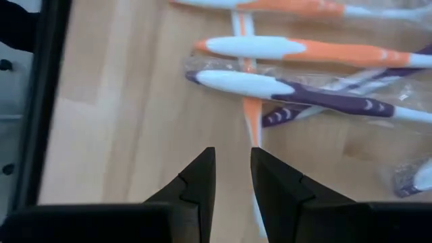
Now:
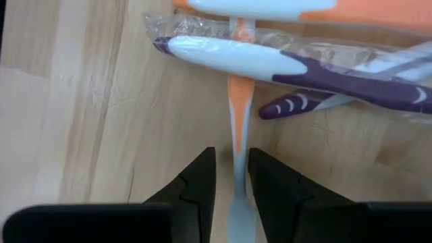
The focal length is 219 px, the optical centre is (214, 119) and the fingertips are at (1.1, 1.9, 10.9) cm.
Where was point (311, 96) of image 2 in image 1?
[292, 109]
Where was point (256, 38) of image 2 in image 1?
[258, 71]
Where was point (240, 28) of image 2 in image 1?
[247, 64]
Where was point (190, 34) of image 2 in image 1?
[213, 68]
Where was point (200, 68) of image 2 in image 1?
[217, 92]
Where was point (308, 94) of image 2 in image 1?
[291, 107]
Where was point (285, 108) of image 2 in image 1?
[275, 118]
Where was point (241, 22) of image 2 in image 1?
[246, 61]
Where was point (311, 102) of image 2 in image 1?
[293, 113]
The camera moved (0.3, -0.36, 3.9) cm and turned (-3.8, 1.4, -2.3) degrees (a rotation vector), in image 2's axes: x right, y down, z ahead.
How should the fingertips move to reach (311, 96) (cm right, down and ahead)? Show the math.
Match in image 1: (292, 109)
Lens distortion: small
With the camera's turn undone = (292, 109) rotated by (3.8, -1.4, 2.3) degrees = (287, 98)
Shift in x = 287 - 311 = -24 px
Pixels from centre = 287 - 214 = 73 px
Depth = (focal length * move right - pixels from centre * move ahead) / shift = (219 * 0.3 - 73 * 3.9) / (-24) = (65.7 - 284.7) / (-24) = -219 / (-24) = 9.1 cm
Right of the camera = (x - centre x) * depth / focal length = (311 - 214) * 9.1 / 219 = 4.0 cm
Down from the camera = (y - centre y) * depth / focal length = (96 - 119) * 9.1 / 219 = -1.0 cm
Offset = (right, down, depth) - fingertips = (4.0, -1.0, 9.1) - (1.1, 1.9, 10.9) = (2.9, -2.9, -1.8) cm
Is that point where the fingertips would close? no
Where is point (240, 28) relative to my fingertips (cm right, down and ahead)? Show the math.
Match in image 1: (247, 64)
Lens distortion: small
With the camera's turn undone = (247, 64) rotated by (3.8, -1.4, 2.3) degrees = (245, 50)
Shift in y = 50 - 28 = 22 px
Pixels from centre = 50 - 119 = -69 px
Depth = (focal length * move down - pixels from centre * move ahead) / shift = (219 * (-0.36) - (-69) * 3.9) / 22 = (-78.84 - (-269.1)) / 22 = 190.26 / 22 = 8.6 cm
Right of the camera = (x - centre x) * depth / focal length = (240 - 214) * 8.6 / 219 = 1.0 cm
Down from the camera = (y - centre y) * depth / focal length = (28 - 119) * 8.6 / 219 = -3.6 cm
Offset = (right, down, depth) - fingertips = (1.0, -3.6, 8.6) - (1.1, 1.9, 10.9) = (-0.1, -5.5, -2.3) cm
Is that point where the fingertips would close? no
